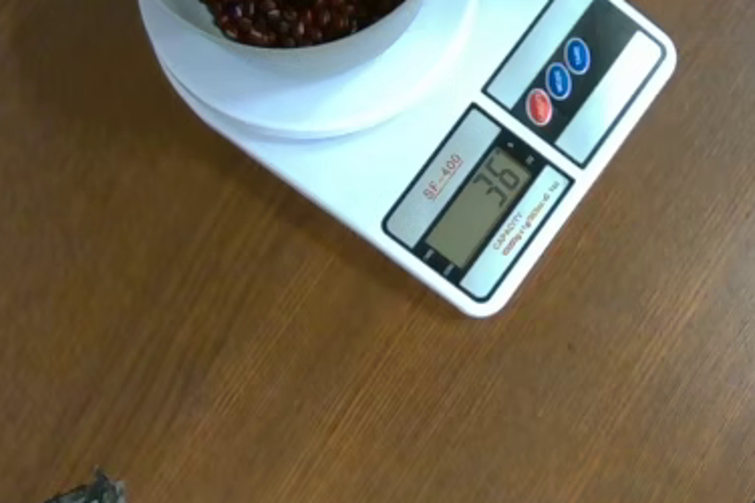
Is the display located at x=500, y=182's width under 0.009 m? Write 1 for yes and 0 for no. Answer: 0
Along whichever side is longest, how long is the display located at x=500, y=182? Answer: 5.2 cm
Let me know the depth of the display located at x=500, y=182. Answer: 28.2 cm
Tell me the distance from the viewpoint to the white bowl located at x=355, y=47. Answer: 23.5 cm
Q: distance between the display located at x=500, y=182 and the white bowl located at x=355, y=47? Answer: 8.3 cm
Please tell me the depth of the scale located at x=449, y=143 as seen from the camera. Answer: 28.0 cm
